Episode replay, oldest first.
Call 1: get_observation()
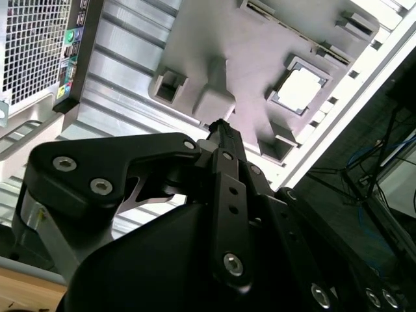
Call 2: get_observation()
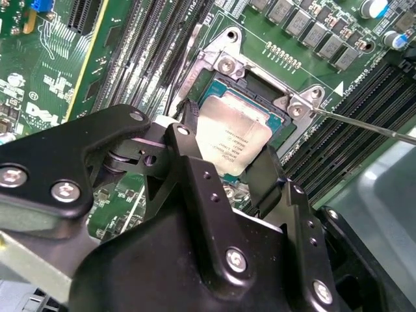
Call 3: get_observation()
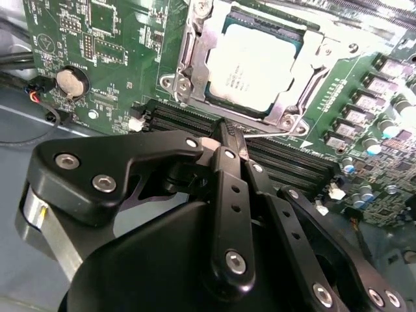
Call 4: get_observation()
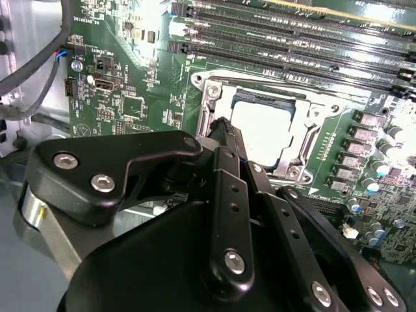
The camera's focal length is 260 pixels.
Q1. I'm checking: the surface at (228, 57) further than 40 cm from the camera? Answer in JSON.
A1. {"answer": false}

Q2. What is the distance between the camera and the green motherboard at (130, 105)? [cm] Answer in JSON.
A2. {"answer_cm": 19.3}

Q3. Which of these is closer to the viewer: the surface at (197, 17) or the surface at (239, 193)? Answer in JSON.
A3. {"answer": "surface at (239, 193)"}

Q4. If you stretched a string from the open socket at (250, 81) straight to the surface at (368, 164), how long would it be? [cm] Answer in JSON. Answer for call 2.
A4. {"answer_cm": 9.6}

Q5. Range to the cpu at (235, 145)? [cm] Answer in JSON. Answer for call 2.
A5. {"answer_cm": 15.4}

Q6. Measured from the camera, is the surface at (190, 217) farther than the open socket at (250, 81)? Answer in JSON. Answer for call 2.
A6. {"answer": false}

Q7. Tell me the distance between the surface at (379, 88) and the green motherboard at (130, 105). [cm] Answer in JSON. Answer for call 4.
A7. {"answer_cm": 17.0}

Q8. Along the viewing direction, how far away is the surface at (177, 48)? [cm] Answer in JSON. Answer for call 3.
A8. {"answer_cm": 15.5}

